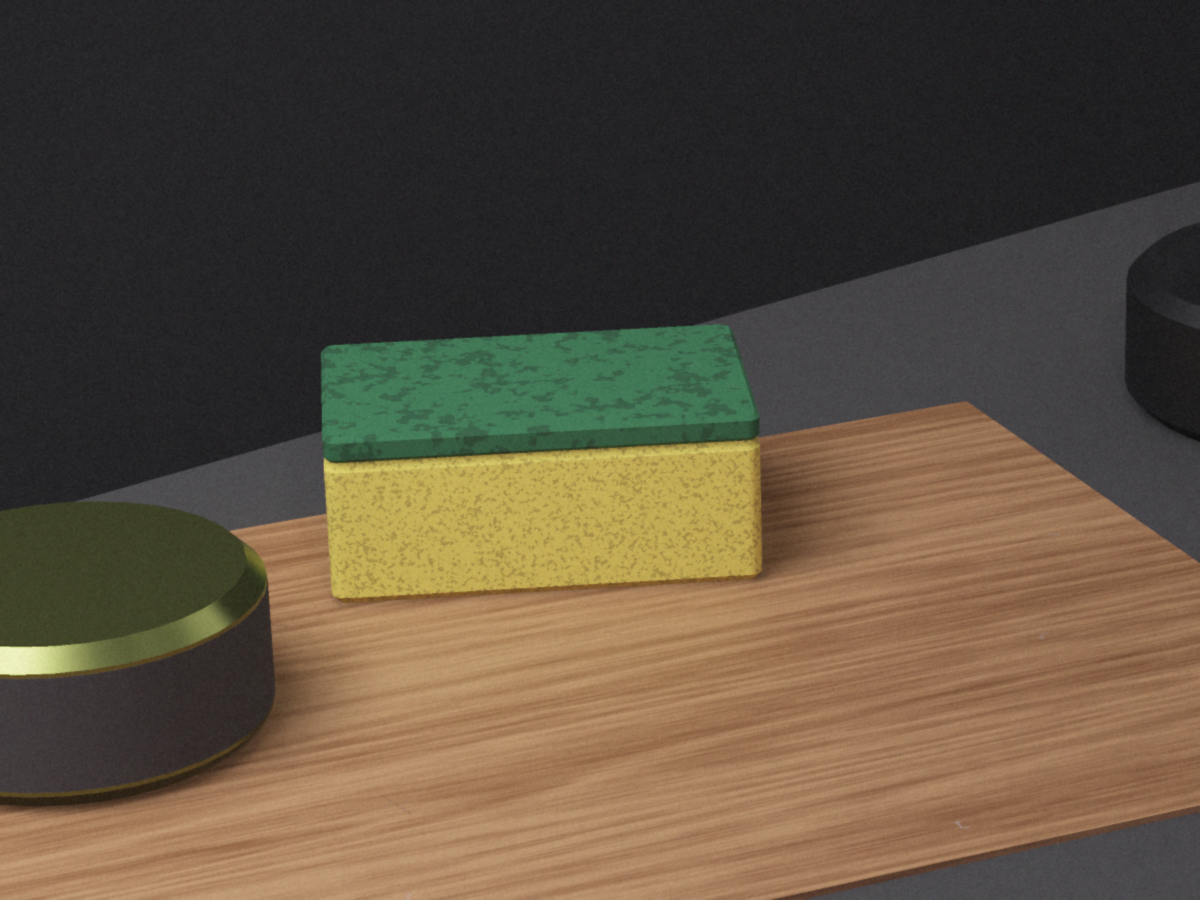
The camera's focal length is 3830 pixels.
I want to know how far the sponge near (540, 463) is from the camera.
85.1 centimetres

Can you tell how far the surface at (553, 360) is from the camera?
88.8 centimetres

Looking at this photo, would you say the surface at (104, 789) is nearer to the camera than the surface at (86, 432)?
yes

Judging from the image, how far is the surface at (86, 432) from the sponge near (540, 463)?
47.0 centimetres

